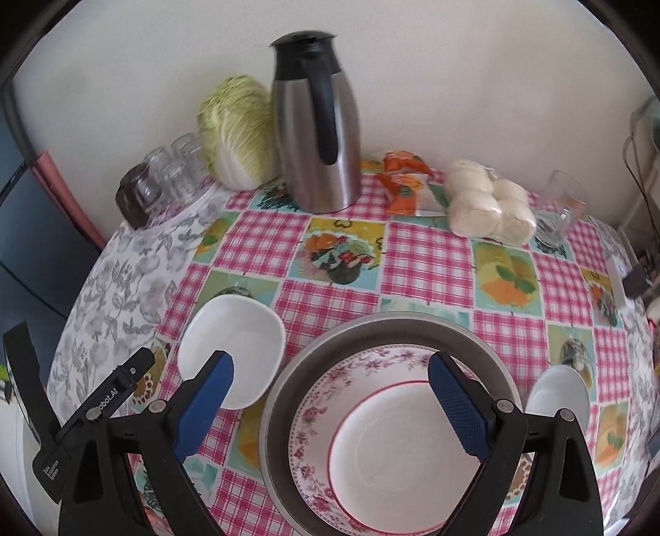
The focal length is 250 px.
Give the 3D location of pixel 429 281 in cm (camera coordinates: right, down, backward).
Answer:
(12.8, -0.3, -30.6)

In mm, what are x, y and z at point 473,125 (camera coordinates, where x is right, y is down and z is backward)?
(279, -306, -358)

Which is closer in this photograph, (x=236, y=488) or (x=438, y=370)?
(x=438, y=370)

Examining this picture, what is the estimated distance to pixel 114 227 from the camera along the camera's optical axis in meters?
0.861

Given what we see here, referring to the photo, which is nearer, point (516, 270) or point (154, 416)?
point (154, 416)

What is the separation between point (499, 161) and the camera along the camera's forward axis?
0.400 meters

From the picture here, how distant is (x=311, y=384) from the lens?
0.208 meters

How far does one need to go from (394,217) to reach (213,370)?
13.51 inches

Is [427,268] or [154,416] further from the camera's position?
[427,268]

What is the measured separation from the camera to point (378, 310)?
0.966ft

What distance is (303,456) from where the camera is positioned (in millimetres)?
177

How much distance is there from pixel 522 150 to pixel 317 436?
603mm

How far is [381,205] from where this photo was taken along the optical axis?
390 millimetres

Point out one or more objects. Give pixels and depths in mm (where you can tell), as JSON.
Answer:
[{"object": "white bowl", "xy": [234, 342], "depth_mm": 286}, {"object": "napa cabbage", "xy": [234, 128], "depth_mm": 305}, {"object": "floral-rimmed plate", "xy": [325, 396], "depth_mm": 208}, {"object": "glass mug", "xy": [556, 215]}, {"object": "red-ringed white plate", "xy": [395, 449], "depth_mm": 190}, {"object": "wide metal pan", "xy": [412, 325], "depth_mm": 227}]

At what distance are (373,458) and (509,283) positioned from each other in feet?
0.930

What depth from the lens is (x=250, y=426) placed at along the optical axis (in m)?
0.235

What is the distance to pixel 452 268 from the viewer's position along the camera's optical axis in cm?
31.2

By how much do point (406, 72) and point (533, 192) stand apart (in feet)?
1.280
